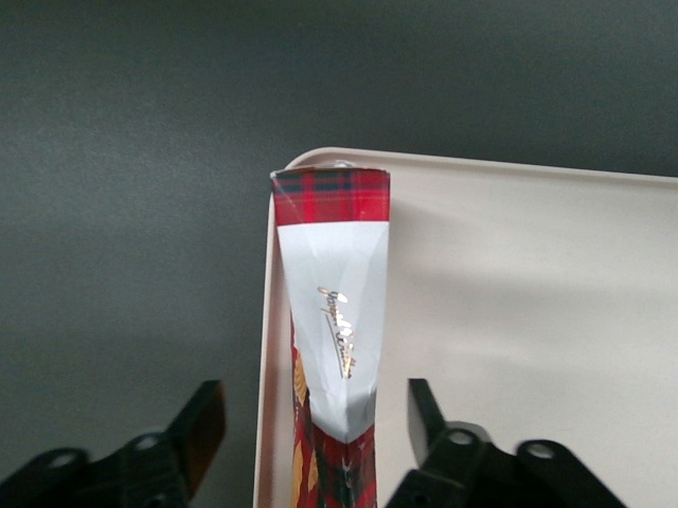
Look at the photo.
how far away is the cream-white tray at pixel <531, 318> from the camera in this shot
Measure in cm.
about 24.8 cm
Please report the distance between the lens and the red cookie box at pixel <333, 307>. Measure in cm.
about 14.4 cm
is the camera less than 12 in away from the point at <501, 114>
yes
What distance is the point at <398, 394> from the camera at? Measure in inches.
about 9.8 in
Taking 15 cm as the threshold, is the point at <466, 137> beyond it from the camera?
yes
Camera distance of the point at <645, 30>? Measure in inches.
about 9.4 in
